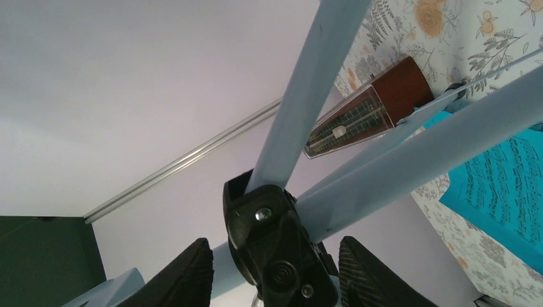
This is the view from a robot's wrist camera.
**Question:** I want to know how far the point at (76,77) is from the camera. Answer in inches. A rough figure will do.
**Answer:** 18 inches

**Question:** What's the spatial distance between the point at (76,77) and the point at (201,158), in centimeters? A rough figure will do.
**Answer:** 48 centimeters

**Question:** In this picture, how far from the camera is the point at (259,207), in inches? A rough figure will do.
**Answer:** 4 inches

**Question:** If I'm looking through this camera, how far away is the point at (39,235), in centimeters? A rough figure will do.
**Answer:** 230 centimeters

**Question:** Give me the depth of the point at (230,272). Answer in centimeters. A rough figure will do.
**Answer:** 11 centimeters

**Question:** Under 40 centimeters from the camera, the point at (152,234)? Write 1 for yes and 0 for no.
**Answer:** 0

